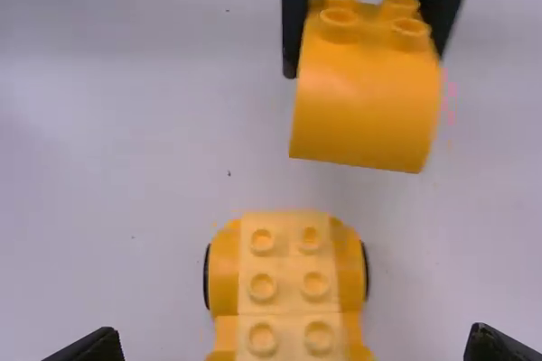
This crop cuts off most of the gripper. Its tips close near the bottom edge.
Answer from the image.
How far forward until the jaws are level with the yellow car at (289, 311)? 0.5 inches
